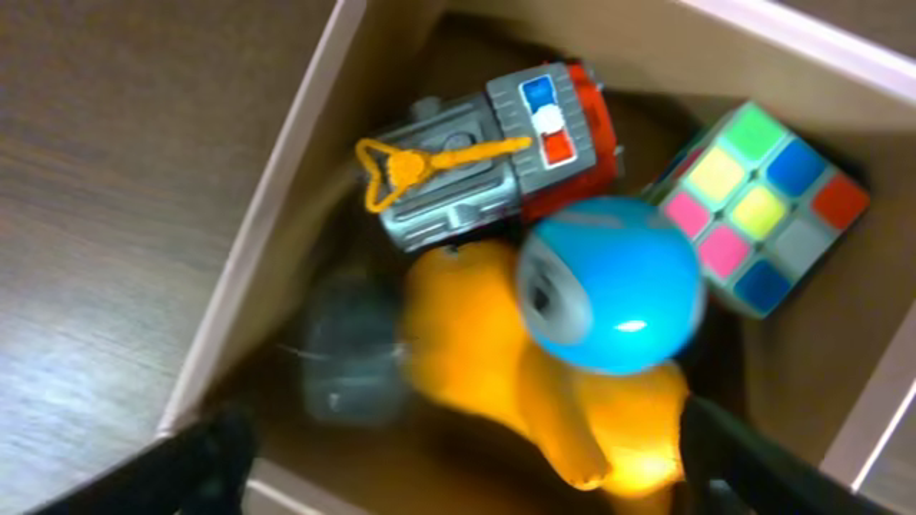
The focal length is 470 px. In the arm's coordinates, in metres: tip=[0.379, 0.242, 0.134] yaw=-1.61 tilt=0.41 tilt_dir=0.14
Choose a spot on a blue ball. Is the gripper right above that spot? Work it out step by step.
Blue ball: at (611, 292)
Spot straight below the gripper: (469, 349)
Error right in the image ≈ 0.043 m
Error up in the image ≈ 0.024 m
Image right, in the arm's axes = (cos(yaw), sin(yaw)) = (cos(-1.61), sin(-1.61)) = (-0.039, -0.999)
Image up, in the arm's axes = (-sin(yaw), cos(yaw)) = (0.999, -0.039)
Move = error right * image right + error up * image up = 0.043 * (-0.039, -0.999) + 0.024 * (0.999, -0.039) = (0.022, -0.044) m
Target = tip + move = (0.379, 0.242) + (0.022, -0.044) = (0.401, 0.198) m
Length of the move = sqrt(0.022^2 + (-0.044)^2) = 0.049 m
Lined up (within 0.02 m)? 0.049 >= 0.02, so no
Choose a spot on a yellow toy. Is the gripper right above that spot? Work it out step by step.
Yellow toy: at (598, 419)
Spot straight below the gripper: (469, 349)
Error right in the image ≈ 0.046 m
Error up in the image ≈ -0.023 m
Image right, in the arm's axes = (cos(yaw), sin(yaw)) = (cos(-1.61), sin(-1.61)) = (-0.039, -0.999)
Image up, in the arm's axes = (-sin(yaw), cos(yaw)) = (0.999, -0.039)
Move = error right * image right + error up * image up = 0.046 * (-0.039, -0.999) + (-0.023) * (0.999, -0.039) = (-0.025, -0.045) m
Target = tip + move = (0.379, 0.242) + (-0.025, -0.045) = (0.354, 0.197) m
Length of the move = sqrt((-0.025)^2 + (-0.045)^2) = 0.051 m
Lined up (within 0.02 m)? 0.051 >= 0.02, so no
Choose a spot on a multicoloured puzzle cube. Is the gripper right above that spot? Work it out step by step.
Multicoloured puzzle cube: at (762, 202)
Spot straight below the gripper: (469, 349)
Error right in the image ≈ 0.105 m
Error up in the image ≈ 0.054 m
Image right, in the arm's axes = (cos(yaw), sin(yaw)) = (cos(-1.61), sin(-1.61)) = (-0.039, -0.999)
Image up, in the arm's axes = (-sin(yaw), cos(yaw)) = (0.999, -0.039)
Move = error right * image right + error up * image up = 0.105 * (-0.039, -0.999) + 0.054 * (0.999, -0.039) = (0.050, -0.107) m
Target = tip + move = (0.379, 0.242) + (0.050, -0.107) = (0.429, 0.135) m
Length of the move = sqrt(0.050^2 + (-0.107)^2) = 0.118 m
Lined up (within 0.02 m)? 0.118 >= 0.02, so no
